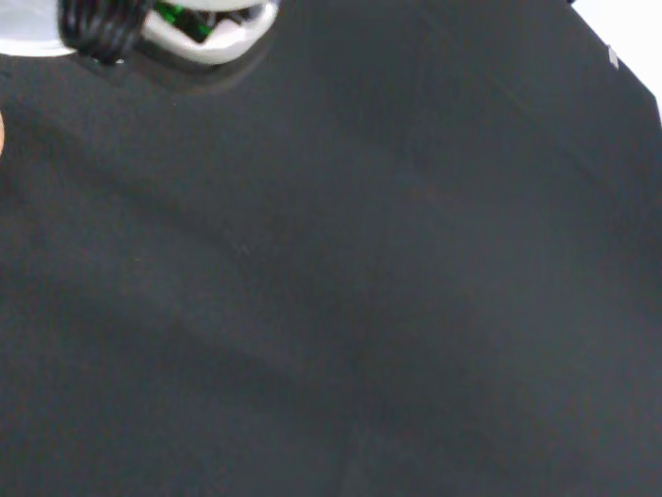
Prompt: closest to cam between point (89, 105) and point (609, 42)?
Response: point (89, 105)

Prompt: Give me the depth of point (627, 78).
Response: 95.3 centimeters

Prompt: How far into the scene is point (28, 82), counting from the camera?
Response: 32.5 centimeters

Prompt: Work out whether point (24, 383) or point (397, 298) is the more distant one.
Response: point (397, 298)

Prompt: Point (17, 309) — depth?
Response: 27.9 centimeters

